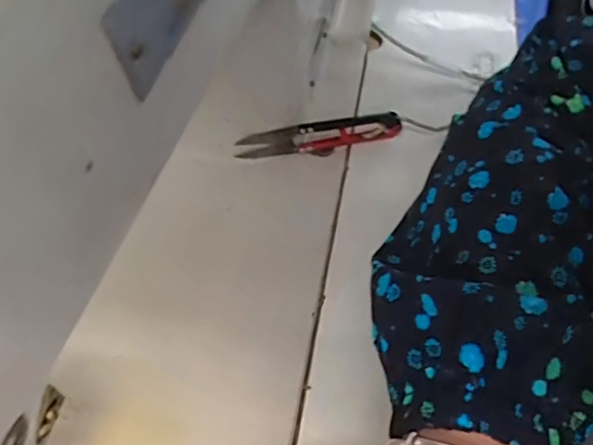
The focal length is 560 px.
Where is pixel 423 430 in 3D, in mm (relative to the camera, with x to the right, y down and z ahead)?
(48, 78, 211)

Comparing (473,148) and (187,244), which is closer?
(473,148)

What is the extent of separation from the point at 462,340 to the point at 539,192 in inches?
3.12

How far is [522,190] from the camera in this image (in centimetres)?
25.1

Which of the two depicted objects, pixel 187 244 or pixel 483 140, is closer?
pixel 483 140

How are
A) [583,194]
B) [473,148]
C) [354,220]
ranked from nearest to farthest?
[583,194] → [473,148] → [354,220]

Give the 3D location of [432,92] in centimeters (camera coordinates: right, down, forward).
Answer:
(9.8, -9.4, 40.5)

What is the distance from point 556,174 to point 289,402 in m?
0.165

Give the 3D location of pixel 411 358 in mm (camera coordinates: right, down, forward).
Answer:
(47, 56, 230)

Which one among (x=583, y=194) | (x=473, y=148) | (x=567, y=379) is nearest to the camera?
(x=567, y=379)

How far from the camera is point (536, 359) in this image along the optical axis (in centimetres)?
21.5

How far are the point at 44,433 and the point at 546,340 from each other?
0.658 feet

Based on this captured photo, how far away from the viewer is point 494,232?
25.1cm

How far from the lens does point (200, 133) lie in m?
0.344

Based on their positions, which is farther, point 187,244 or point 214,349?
point 187,244

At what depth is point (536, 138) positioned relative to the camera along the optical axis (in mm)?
261

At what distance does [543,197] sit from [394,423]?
4.64 inches

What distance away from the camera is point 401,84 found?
0.413 meters

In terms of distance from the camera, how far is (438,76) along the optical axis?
1.313 ft

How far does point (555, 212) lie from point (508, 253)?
1.12 inches

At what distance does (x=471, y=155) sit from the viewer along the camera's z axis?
0.285 metres

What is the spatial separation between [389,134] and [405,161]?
2.2 cm

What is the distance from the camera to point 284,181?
0.359 meters
